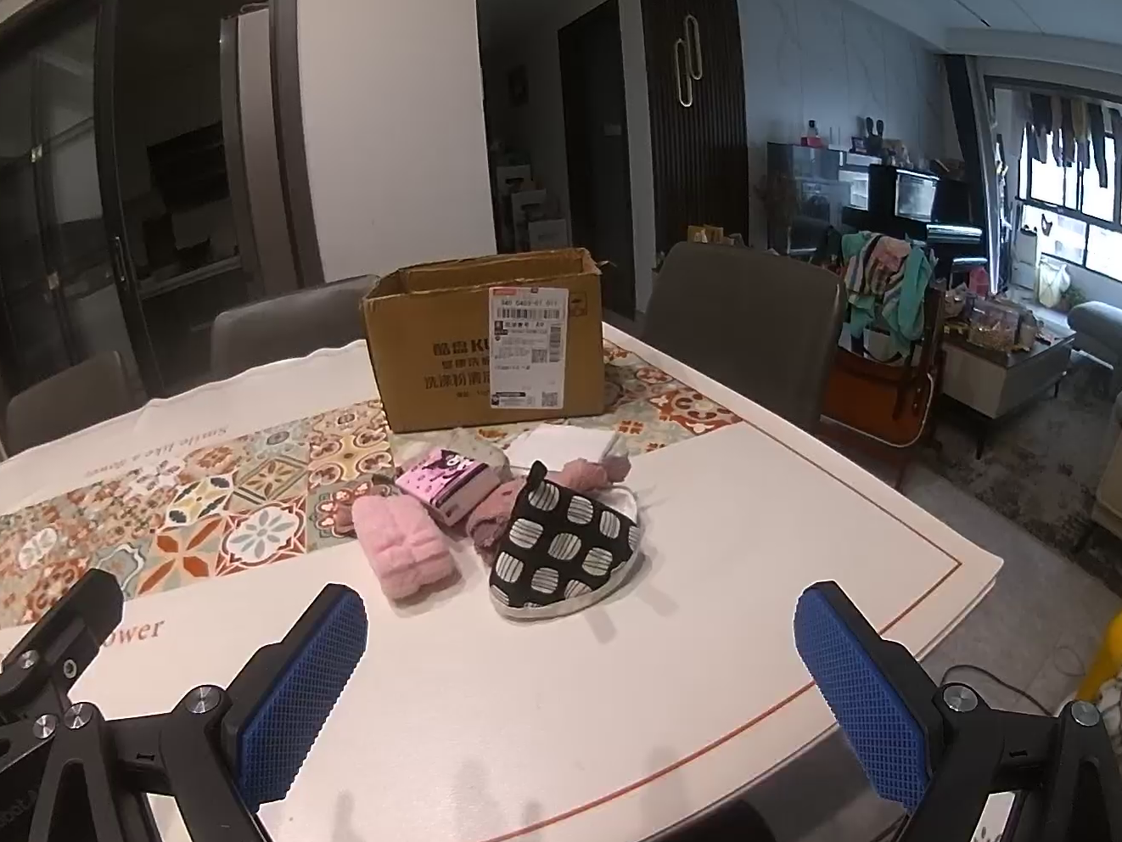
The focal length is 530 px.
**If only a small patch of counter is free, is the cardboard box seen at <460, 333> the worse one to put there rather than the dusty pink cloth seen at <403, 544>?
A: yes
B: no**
A

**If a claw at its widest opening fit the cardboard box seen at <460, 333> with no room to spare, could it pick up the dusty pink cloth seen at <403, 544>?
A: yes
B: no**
A

